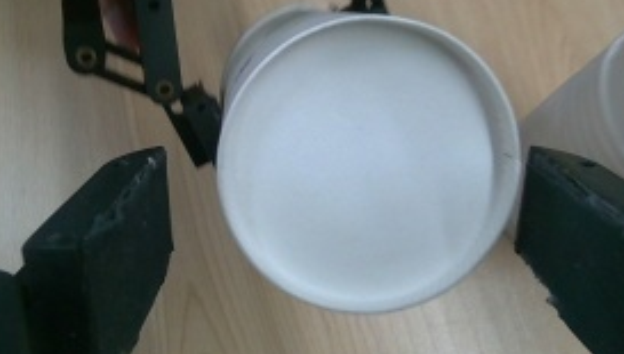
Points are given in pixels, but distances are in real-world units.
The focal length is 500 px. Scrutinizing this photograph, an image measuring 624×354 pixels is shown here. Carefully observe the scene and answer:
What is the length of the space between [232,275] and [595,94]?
167mm

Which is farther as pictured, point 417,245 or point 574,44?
point 574,44

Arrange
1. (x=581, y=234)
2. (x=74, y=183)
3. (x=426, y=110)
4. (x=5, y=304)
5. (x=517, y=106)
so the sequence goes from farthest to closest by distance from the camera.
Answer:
(x=517, y=106) → (x=74, y=183) → (x=426, y=110) → (x=581, y=234) → (x=5, y=304)

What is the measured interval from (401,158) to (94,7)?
9.6cm

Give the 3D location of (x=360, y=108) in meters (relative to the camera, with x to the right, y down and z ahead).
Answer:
(0.011, -0.017, 0.119)

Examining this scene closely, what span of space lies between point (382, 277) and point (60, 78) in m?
0.22

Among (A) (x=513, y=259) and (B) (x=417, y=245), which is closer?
(B) (x=417, y=245)

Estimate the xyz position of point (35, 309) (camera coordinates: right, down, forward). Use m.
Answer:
(-0.038, 0.018, 0.068)

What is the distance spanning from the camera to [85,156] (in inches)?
9.83

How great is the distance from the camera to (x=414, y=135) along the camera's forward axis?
12.2 cm

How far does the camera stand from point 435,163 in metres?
0.12

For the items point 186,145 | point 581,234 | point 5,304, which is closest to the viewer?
point 5,304

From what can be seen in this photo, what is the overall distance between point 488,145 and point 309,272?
0.178ft

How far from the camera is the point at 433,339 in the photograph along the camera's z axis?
23.3 centimetres

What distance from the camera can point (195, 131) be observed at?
0.497 ft

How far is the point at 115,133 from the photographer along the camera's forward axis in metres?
0.25

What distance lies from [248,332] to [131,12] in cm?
15.1

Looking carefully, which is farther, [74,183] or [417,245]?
[74,183]

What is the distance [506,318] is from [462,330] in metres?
0.02

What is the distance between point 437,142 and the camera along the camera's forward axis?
0.403 feet

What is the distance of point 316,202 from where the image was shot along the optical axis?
12.2cm

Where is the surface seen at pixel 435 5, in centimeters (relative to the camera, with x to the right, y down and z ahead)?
(7.2, -10.0, 28.6)

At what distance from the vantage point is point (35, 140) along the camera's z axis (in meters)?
0.25
